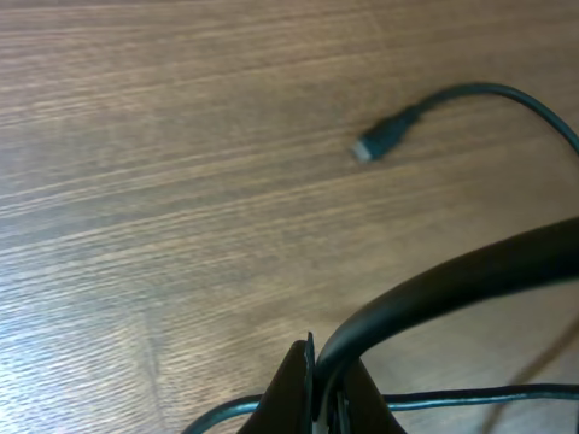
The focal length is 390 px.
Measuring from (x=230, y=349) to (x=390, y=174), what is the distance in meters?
0.12

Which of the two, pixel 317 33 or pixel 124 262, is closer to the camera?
pixel 124 262

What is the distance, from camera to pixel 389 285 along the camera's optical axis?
203 mm

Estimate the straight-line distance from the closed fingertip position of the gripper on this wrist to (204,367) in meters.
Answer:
0.11

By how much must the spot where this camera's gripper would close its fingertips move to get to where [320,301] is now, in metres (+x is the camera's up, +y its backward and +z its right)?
(-0.008, -0.103, 0.008)

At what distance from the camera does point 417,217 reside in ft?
0.70

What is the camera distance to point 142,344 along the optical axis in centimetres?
18.5

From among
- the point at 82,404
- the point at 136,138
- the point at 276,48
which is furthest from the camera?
the point at 276,48

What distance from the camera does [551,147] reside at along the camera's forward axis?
233 mm

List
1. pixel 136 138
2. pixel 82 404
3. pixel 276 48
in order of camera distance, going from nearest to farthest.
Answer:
pixel 82 404, pixel 136 138, pixel 276 48

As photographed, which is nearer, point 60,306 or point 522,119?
point 60,306

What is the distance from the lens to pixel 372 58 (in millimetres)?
234

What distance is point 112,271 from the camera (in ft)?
0.63

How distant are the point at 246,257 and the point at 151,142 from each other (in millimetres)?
77

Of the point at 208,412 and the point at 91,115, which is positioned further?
the point at 91,115

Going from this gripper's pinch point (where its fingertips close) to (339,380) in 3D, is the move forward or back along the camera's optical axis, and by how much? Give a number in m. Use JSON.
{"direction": "back", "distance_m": 0.022}

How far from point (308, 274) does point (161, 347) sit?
7.7 cm

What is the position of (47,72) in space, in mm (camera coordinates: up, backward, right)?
(75, -212, -124)

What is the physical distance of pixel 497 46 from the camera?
246mm

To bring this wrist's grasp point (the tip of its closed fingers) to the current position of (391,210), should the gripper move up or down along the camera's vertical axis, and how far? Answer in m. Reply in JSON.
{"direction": "up", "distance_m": 0.038}

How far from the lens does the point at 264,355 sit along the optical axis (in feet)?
0.62

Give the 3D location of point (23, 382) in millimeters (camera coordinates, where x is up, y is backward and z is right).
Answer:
(-71, -178, -113)

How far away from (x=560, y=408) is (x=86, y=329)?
9.54 inches

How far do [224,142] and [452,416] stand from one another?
0.18 metres

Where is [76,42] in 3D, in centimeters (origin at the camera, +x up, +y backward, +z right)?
(9.3, -21.8, -11.3)

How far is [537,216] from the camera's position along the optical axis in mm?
220
